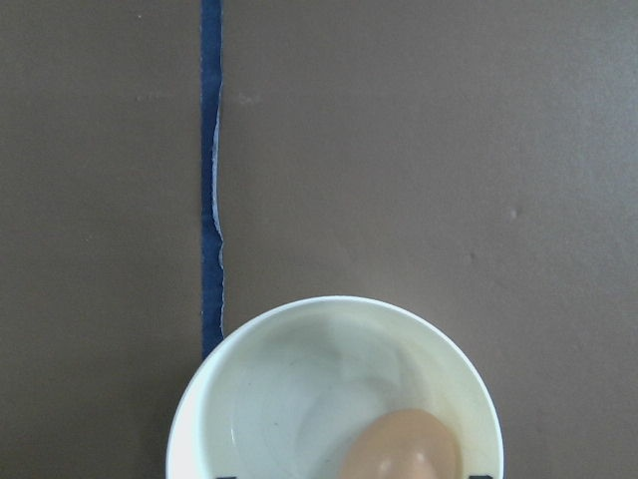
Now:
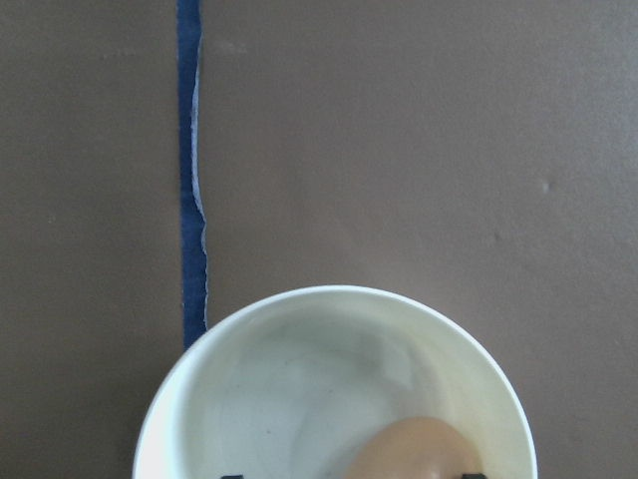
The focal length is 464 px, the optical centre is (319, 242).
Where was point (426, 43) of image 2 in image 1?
[413, 91]
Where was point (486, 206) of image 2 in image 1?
[464, 229]
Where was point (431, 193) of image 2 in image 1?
[417, 218]
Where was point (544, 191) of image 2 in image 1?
[513, 217]
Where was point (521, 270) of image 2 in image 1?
[493, 285]
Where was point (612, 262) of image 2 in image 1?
[570, 279]
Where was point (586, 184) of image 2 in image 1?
[548, 211]
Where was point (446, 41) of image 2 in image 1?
[429, 90]
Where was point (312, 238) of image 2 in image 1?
[315, 255]
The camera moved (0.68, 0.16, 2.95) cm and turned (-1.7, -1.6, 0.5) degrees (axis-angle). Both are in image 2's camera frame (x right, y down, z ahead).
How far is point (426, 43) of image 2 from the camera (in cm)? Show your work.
In image 1: (413, 91)
Lens distortion: small
With the camera's turn undone = (413, 91) rotated by (1.7, 1.6, -0.5) degrees = (426, 74)
Disparity in y = 74 - 43 = 31 px
Pixels from centre = 74 - 242 = -168 px
Depth = (focal length * move down - pixels from centre * move ahead) / disparity = (464 * 0.16 - (-168) * 2.95) / 31 = (74.24 - (-495.6)) / 31 = 569.84 / 31 = 18.4 cm
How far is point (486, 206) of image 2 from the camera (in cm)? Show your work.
In image 1: (464, 229)
Lens distortion: small
With the camera's turn undone = (464, 229) rotated by (1.7, 1.6, -0.5) degrees = (478, 214)
Disparity in x = 478 - 486 = -8 px, too small to triangulate
Depth ≈ 18.3 cm
